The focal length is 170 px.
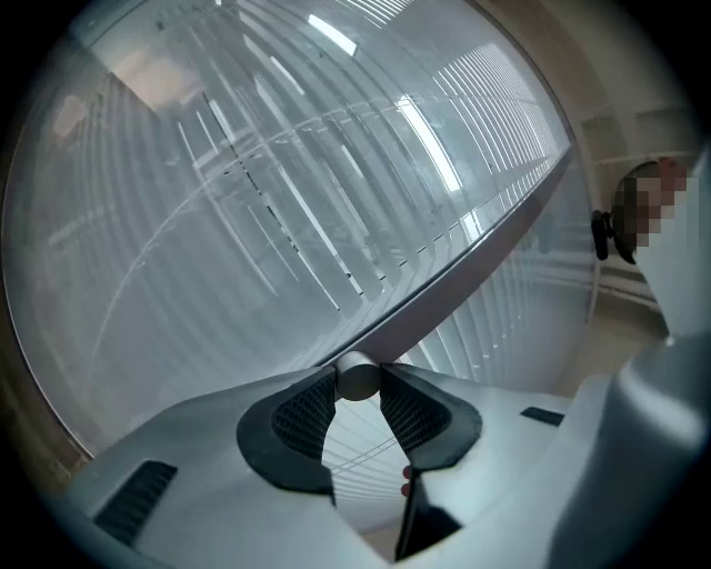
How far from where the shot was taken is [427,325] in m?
0.11

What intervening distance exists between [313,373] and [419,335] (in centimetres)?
7.2

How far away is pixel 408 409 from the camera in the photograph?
0.07 meters

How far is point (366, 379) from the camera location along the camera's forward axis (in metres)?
0.09

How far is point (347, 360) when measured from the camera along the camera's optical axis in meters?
0.09

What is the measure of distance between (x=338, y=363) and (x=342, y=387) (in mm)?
14

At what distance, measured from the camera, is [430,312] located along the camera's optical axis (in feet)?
0.36

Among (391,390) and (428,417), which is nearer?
(428,417)

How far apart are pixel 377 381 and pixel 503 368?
0.31m

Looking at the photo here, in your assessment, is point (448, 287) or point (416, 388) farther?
point (448, 287)

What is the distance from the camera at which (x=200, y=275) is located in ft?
0.33

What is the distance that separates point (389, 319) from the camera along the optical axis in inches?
4.04

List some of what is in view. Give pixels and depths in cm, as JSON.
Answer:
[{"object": "tilt wand", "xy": [444, 292], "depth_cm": 11.0}]

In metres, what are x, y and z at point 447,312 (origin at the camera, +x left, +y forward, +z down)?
(-0.066, 0.112, 0.022)

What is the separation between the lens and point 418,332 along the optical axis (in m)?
0.11

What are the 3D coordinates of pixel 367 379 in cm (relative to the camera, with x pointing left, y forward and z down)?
(-0.7, 9.1, 5.7)

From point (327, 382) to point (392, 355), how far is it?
0.05m
